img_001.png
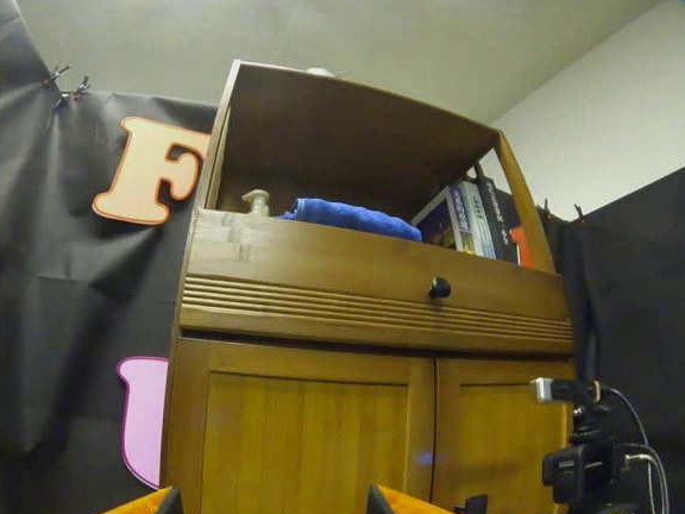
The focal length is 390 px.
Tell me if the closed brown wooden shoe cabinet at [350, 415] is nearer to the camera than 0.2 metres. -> no
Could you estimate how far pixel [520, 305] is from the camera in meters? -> 0.478 metres
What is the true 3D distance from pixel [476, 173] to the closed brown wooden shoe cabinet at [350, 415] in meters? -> 0.686 metres
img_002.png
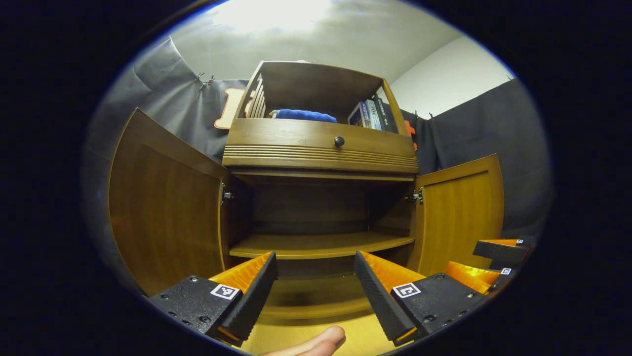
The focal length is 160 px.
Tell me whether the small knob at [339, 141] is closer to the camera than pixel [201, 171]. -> no
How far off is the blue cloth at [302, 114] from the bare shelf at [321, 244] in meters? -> 0.431 metres
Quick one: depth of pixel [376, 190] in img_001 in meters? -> 0.906 metres
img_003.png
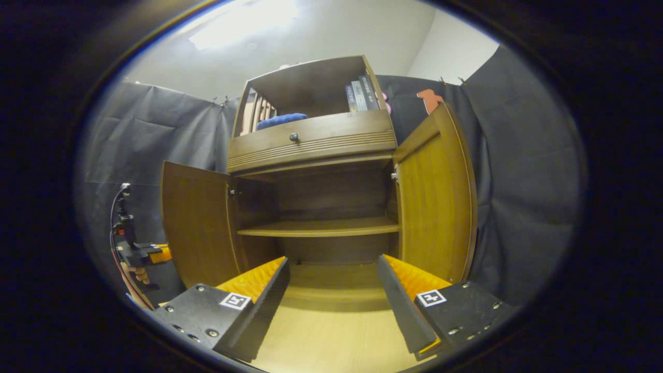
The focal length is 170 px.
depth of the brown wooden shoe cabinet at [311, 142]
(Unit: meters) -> 0.466 metres
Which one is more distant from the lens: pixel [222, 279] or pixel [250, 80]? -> pixel [250, 80]
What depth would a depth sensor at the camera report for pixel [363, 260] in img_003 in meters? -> 0.823 metres
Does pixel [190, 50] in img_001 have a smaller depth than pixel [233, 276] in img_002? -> no
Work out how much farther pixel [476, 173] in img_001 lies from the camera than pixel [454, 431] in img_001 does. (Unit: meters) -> 0.449 metres
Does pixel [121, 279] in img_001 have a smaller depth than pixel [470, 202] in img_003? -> no
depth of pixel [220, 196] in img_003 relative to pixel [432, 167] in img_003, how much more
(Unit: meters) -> 0.254 metres
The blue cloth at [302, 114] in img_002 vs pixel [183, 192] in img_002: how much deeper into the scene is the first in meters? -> 0.233 metres
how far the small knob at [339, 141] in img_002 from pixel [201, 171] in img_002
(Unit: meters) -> 0.302 metres
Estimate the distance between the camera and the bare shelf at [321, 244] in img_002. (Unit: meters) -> 0.439 metres
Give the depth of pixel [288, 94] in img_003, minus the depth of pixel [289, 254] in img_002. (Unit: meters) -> 0.472 metres
